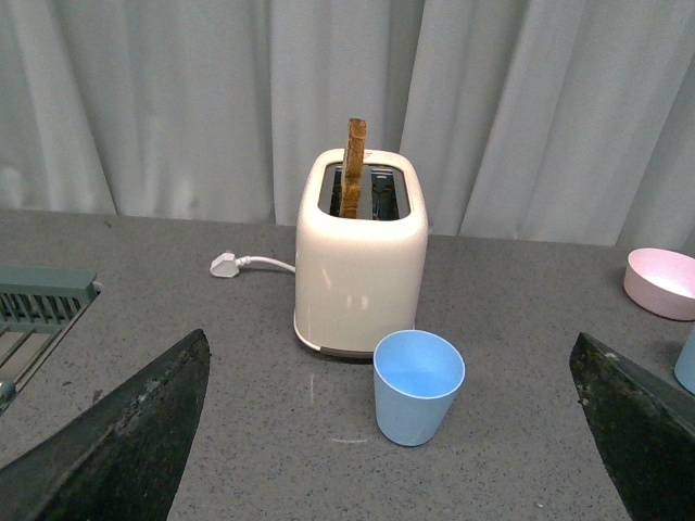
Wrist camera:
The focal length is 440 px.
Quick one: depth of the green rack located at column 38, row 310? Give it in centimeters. The green rack located at column 38, row 310 sits about 57.1 centimeters away.
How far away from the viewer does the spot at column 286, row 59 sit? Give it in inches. The depth is 23.2 inches.
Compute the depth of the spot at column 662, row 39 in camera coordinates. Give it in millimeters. Its depth is about 553 millimeters.
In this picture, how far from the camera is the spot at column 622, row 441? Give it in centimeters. Estimated at 8.2 centimeters.
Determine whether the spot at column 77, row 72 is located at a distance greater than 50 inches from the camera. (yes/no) no
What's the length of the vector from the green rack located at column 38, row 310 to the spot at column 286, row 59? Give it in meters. It comes to 0.473 meters.
